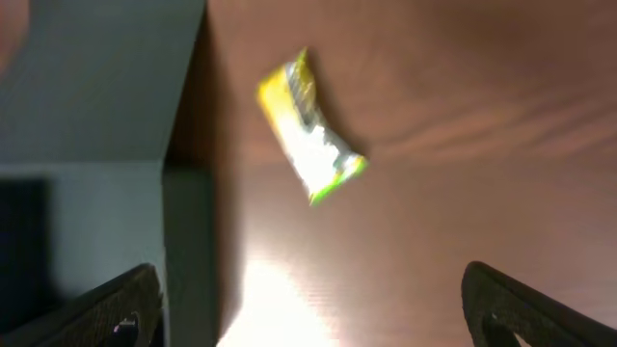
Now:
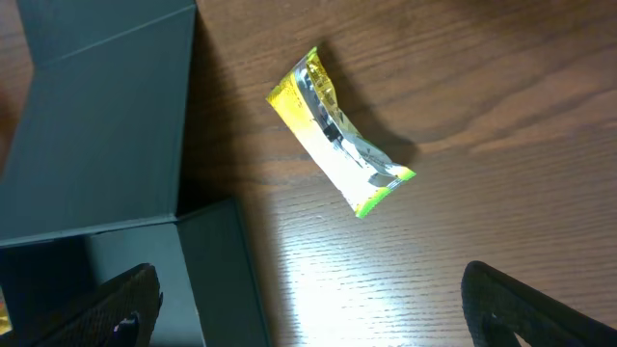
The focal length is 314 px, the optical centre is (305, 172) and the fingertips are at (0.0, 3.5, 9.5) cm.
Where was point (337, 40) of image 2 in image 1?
[322, 47]
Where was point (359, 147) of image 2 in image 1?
[327, 135]
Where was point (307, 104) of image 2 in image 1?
[291, 93]
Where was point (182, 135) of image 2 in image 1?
[180, 102]
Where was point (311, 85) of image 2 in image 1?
[298, 78]
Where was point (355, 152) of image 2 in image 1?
[324, 137]
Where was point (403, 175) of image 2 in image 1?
[357, 166]
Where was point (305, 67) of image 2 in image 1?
[294, 63]
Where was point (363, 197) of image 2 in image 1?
[321, 183]
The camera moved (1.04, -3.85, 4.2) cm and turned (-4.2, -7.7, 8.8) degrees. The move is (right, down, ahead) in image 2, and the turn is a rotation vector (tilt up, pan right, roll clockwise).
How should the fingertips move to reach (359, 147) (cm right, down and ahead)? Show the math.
In image 1: (327, 135)
Lens distortion: small
With the camera's turn undone = (327, 135) rotated by (4.2, 7.7, -8.8) degrees = (362, 104)
Disparity in y = 104 - 147 = -43 px
Pixels from centre = 104 - 172 = -68 px
Depth = (focal length * move down - pixels from centre * move ahead) / disparity = (314 * (-3.85) - (-68) * 4.2) / (-43) = (-1208.9 - (-285.6)) / (-43) = -923.3 / (-43) = 21.5 cm
Right of the camera = (x - centre x) * depth / focal length = (359 - 305) * 21.5 / 314 = 3.7 cm
Down from the camera = (y - centre y) * depth / focal length = (147 - 172) * 21.5 / 314 = -1.7 cm
From the fingertips = (right, down, depth) - fingertips = (3.7, -1.7, 21.5) - (0.0, 3.5, 9.5) = (3.7, -5.2, 12.0) cm
Between the fingers? no
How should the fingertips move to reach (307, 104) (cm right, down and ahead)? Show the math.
In image 1: (291, 93)
Lens distortion: small
With the camera's turn undone = (291, 93) rotated by (4.2, 7.7, -8.8) degrees = (319, 68)
Disparity in y = 68 - 104 = -36 px
Pixels from centre = 68 - 172 = -104 px
Depth = (focal length * move down - pixels from centre * move ahead) / disparity = (314 * (-3.85) - (-104) * 4.2) / (-36) = (-1208.9 - (-436.8)) / (-36) = -772.1 / (-36) = 21.4 cm
Right of the camera = (x - centre x) * depth / focal length = (307 - 305) * 21.4 / 314 = 0.1 cm
Down from the camera = (y - centre y) * depth / focal length = (104 - 172) * 21.4 / 314 = -4.6 cm
From the fingertips = (right, down, depth) - fingertips = (0.1, -4.6, 21.4) - (0.0, 3.5, 9.5) = (0.1, -8.1, 11.9) cm
Between the fingers? no
